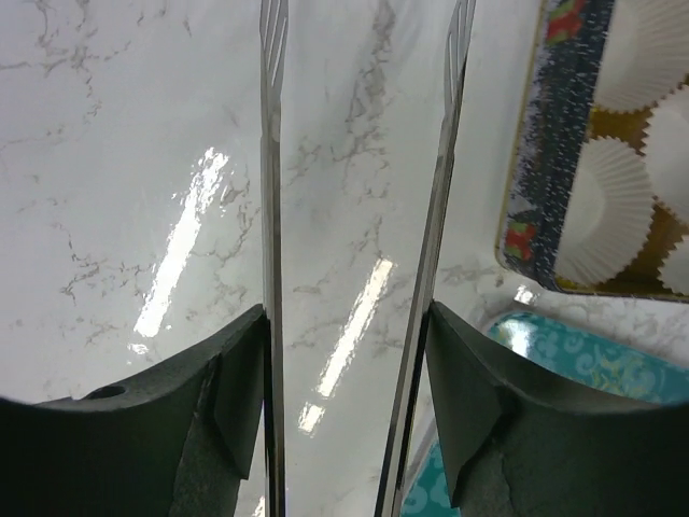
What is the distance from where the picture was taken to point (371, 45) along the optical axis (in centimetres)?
21.9

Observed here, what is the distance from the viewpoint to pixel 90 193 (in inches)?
8.33

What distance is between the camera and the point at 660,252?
24.1cm

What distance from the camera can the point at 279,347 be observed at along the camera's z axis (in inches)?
9.69

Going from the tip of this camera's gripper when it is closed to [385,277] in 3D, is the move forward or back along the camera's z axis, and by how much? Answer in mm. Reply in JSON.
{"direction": "forward", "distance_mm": 99}

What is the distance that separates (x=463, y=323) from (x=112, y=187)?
18.7 centimetres

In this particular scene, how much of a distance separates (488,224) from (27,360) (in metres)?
0.268

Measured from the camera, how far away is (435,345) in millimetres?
128

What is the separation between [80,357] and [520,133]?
0.275 meters

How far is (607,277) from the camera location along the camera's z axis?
234 millimetres

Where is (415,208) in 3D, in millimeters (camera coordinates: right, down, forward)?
(37, -29, 242)

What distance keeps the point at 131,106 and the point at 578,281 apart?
0.827 feet

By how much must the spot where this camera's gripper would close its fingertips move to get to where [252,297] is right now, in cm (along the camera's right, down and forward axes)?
(-5.3, 0.3, 8.8)

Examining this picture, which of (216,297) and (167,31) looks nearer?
(167,31)

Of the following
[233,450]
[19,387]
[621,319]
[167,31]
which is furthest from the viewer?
[621,319]

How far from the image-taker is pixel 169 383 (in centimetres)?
7.9

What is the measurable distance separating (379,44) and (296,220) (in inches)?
4.01

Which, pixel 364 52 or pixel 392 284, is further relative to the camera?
pixel 392 284

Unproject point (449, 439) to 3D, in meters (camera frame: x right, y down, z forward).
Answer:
(0.026, 0.048, 0.112)

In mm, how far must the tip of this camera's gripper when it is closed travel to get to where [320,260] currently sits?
93

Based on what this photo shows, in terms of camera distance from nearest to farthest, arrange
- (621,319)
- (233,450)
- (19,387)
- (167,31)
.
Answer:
(233,450), (167,31), (19,387), (621,319)

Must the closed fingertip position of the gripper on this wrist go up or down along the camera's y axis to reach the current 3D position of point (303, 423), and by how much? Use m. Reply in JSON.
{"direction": "down", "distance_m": 0.083}

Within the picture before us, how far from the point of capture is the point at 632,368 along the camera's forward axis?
28.9cm

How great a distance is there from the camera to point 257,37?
8.21 inches

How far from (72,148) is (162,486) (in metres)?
0.199

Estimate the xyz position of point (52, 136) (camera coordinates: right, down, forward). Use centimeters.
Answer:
(-14.5, -6.0, 20.3)

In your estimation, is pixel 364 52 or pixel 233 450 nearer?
pixel 233 450
